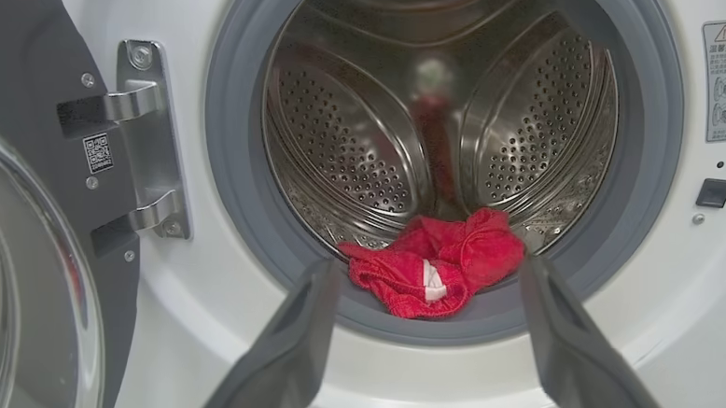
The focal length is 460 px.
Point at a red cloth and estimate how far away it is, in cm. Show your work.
Pixel: (471, 249)
Edge pixels: (367, 288), (517, 237)
Size in pixels = √((517 - 367)² + (288 - 237)²) = 158 px
Physical size ≈ 15.1 cm
Distance from the camera = focal length · physical size / size in pixels = 460 · 15.1 / 158 = 44.0 cm
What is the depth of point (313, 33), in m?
0.615
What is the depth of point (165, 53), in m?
0.286
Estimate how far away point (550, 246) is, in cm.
41.9
